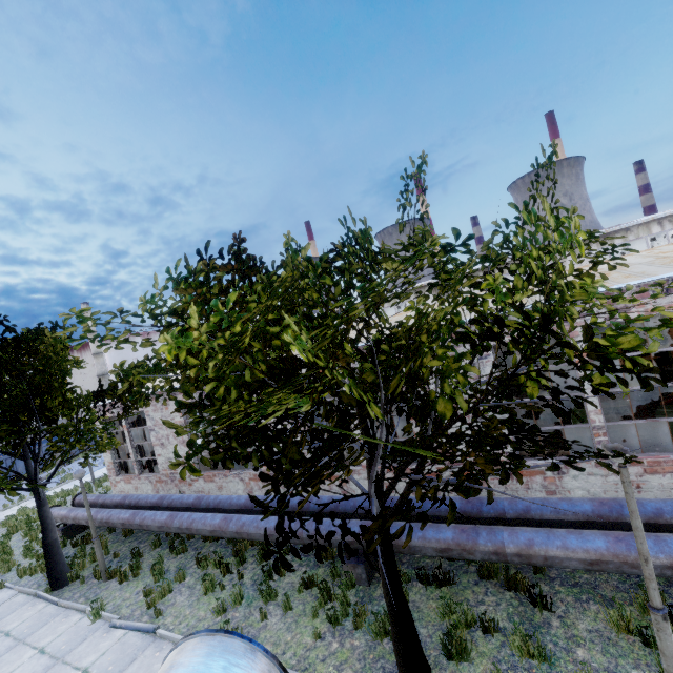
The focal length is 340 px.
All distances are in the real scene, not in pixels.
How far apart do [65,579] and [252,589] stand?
22.6 ft

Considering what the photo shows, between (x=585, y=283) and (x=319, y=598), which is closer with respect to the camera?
(x=585, y=283)

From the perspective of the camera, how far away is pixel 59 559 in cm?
1048

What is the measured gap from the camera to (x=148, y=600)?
8727 mm

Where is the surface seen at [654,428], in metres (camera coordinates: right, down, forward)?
(10.22, 2.96, 10.81)

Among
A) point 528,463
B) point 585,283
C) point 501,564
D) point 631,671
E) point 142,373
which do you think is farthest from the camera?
point 528,463

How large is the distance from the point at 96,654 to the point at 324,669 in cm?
544

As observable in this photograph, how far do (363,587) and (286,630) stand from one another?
5.76ft

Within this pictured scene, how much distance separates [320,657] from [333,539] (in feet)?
6.46

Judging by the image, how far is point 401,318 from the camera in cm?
1380

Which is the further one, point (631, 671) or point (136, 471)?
point (136, 471)

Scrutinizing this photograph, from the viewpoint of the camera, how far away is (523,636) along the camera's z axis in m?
5.27

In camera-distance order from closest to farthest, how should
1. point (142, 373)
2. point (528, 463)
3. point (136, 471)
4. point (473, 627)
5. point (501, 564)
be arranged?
point (142, 373) < point (473, 627) < point (501, 564) < point (528, 463) < point (136, 471)

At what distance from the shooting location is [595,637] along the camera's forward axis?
5.20 meters

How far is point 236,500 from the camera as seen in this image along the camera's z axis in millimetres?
10547

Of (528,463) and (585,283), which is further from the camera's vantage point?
(528,463)

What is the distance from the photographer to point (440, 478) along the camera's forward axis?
345 centimetres

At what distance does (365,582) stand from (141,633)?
207 inches

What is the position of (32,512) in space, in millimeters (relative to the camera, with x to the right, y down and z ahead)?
(-16638, 9626, 18391)

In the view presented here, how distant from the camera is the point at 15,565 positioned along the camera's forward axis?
12.7 m

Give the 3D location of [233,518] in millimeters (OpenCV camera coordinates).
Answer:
(-2823, 5024, 9266)

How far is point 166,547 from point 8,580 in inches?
230

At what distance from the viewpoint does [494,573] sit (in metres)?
6.73
